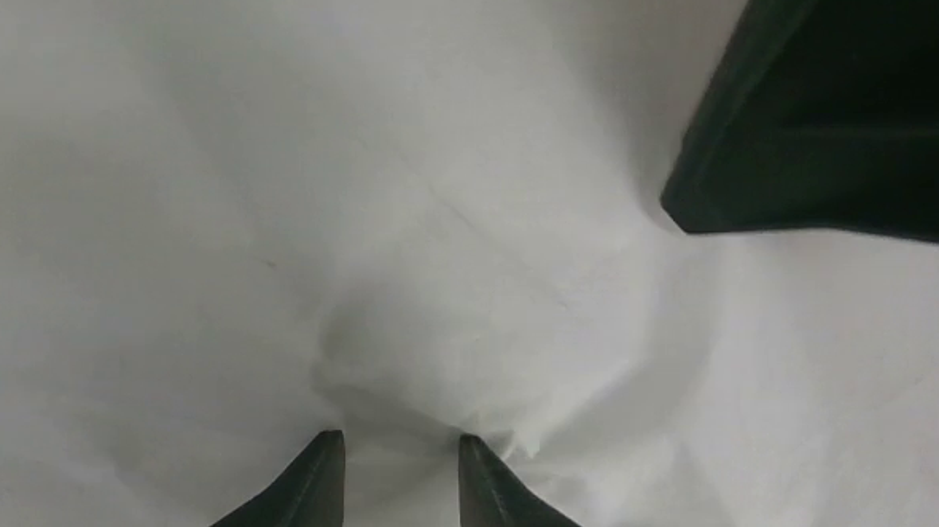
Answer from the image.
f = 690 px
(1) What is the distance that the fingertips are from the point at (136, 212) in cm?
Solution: Roughly 7.7 centimeters
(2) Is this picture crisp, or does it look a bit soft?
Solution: It looks rather soft and blurry, with little fine detail.
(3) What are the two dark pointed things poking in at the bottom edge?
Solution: The gripper's fingertips
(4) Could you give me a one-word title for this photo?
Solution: Wrinkles
